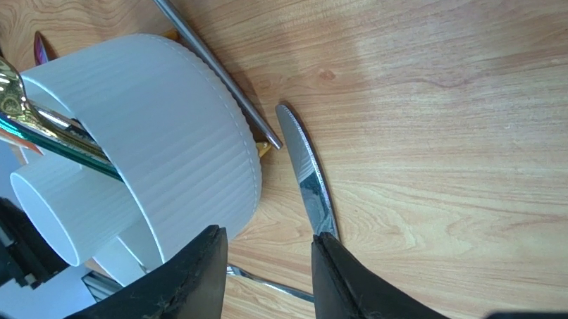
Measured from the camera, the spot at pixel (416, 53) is 19 cm away.
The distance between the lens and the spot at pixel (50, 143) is 18 cm.
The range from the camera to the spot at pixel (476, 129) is 19 cm.
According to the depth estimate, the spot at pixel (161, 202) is 22 cm from the camera.
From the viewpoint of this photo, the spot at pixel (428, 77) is 19 cm away.
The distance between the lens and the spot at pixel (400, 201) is 23 cm.
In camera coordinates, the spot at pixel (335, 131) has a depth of 24 cm.
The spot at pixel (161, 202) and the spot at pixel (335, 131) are 9 cm apart.
